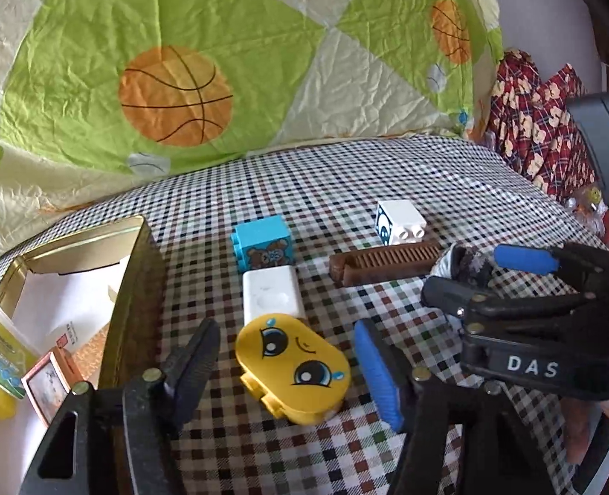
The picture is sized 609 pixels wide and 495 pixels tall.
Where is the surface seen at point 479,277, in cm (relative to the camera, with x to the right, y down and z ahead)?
(12.5, 2.0, 15.5)

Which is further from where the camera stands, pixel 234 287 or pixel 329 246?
pixel 329 246

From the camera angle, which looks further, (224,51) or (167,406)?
(224,51)

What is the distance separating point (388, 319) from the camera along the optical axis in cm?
16.5

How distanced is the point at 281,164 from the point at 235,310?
26.1cm

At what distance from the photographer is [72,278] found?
0.613 ft

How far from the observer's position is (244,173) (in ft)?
1.165

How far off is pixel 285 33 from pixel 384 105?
215mm

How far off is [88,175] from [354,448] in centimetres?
45.8

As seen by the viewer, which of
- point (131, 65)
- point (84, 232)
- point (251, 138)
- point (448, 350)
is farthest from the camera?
point (251, 138)

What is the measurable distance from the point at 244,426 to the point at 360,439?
0.204ft

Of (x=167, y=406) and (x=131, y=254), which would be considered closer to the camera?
(x=167, y=406)

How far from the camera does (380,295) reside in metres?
0.182

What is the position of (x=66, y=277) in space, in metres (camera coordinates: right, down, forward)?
(-0.249, 0.029, 0.187)

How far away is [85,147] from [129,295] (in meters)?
0.299

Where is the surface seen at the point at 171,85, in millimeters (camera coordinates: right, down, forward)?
(-169, -216, 262)

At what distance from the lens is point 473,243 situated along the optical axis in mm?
224

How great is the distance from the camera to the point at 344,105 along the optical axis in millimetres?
382

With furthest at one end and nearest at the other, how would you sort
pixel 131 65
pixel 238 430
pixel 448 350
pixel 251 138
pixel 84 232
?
1. pixel 251 138
2. pixel 131 65
3. pixel 84 232
4. pixel 448 350
5. pixel 238 430

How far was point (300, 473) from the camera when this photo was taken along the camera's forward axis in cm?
9.3

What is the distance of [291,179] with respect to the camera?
0.330 metres

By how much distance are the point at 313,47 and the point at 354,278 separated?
0.340 metres

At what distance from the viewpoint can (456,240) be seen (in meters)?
0.227
